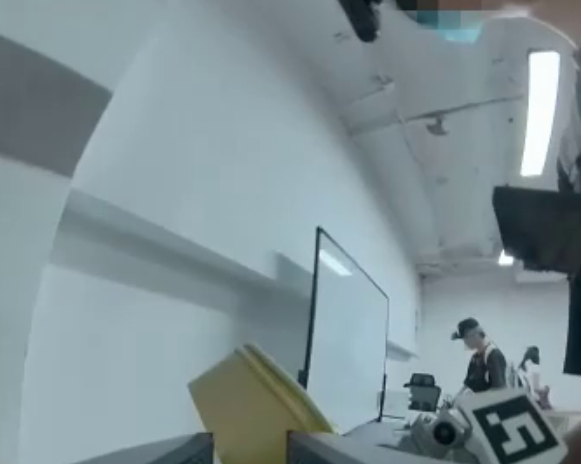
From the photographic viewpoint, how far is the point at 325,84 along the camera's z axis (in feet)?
6.492

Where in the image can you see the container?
(257, 417)

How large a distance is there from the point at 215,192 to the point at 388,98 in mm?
1782

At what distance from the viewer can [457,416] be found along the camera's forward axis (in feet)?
0.483

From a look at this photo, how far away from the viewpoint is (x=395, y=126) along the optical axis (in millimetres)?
2216

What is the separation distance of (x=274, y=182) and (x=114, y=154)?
696 millimetres

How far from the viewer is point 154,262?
773 millimetres

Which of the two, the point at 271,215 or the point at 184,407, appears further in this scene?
the point at 271,215

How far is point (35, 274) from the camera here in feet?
1.160

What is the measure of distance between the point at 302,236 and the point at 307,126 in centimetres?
74.2

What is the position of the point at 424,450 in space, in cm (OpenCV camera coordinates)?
(10.7, 15.1, 14.3)

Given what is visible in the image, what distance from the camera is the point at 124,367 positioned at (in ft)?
1.946

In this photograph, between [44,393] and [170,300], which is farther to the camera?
[170,300]

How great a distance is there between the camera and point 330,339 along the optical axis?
1005 mm

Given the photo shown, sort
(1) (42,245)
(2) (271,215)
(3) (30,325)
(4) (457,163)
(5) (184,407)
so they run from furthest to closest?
(4) (457,163) → (2) (271,215) → (5) (184,407) → (1) (42,245) → (3) (30,325)

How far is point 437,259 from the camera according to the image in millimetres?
4147

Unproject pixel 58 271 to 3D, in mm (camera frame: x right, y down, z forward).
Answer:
(-596, 68, 524)

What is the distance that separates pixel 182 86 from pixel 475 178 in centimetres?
298.6
